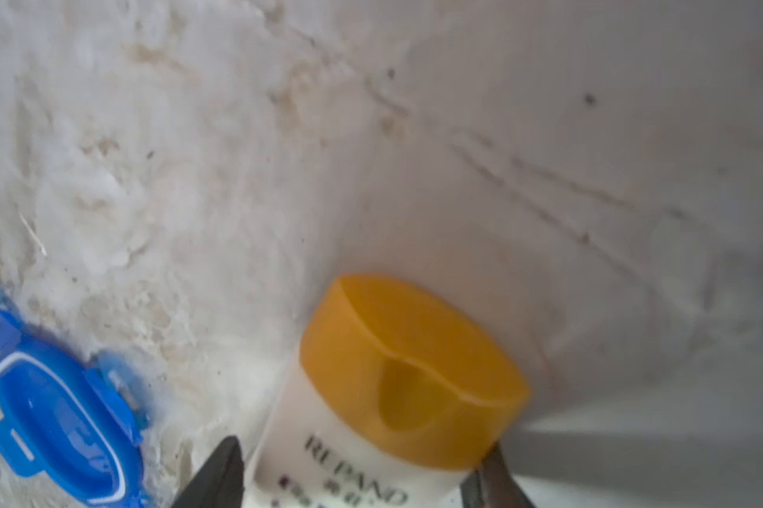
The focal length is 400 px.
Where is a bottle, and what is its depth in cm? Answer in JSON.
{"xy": [404, 394], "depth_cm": 7.0}
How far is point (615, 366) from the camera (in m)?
0.074
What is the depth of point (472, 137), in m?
0.070
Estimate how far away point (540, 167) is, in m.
0.067
